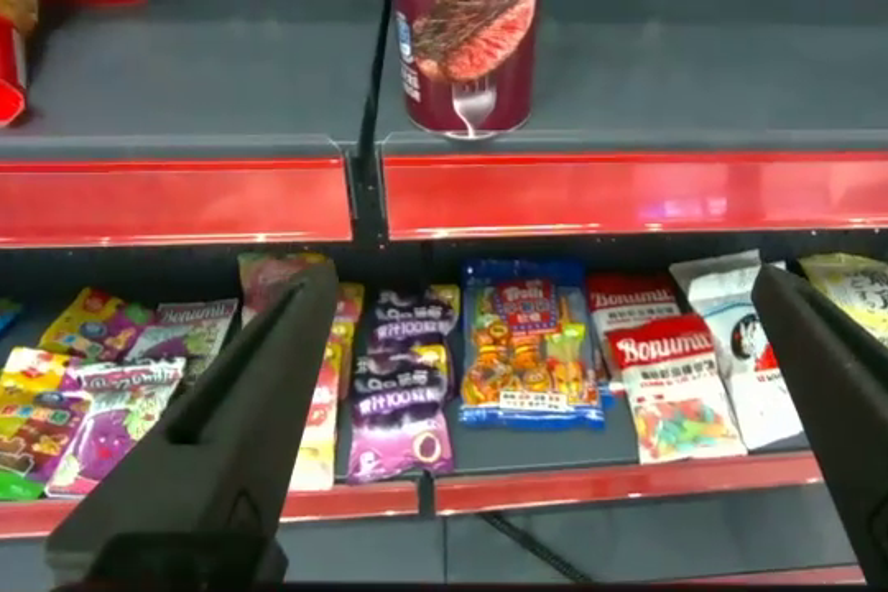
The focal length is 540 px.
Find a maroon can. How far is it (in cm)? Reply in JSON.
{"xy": [464, 38], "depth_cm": 22.2}
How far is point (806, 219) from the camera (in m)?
0.276
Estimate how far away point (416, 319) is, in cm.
66.9
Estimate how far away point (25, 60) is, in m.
0.290
